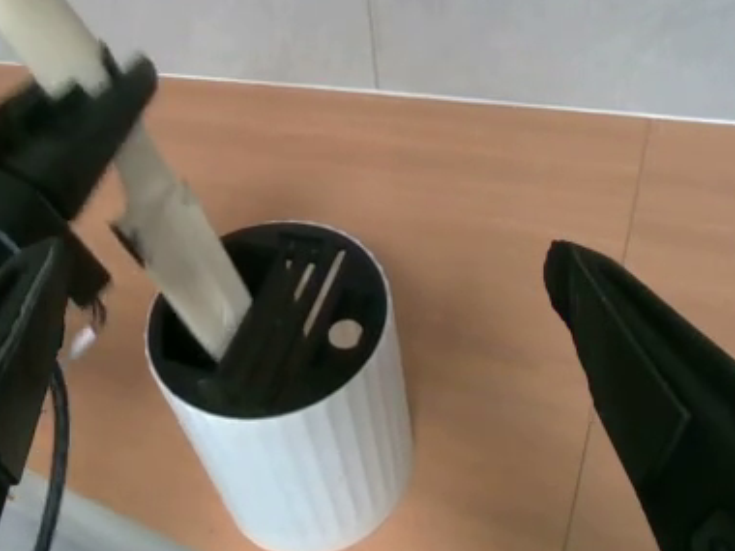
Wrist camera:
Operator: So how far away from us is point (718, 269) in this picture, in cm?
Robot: 59.6 centimetres
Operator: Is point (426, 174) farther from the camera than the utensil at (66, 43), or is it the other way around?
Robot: Point (426, 174)
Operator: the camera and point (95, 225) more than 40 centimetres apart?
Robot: Yes
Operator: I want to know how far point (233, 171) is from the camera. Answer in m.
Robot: 0.761 metres
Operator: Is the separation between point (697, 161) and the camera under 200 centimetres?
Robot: Yes
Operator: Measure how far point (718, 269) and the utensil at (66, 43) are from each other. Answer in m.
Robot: 0.556 metres
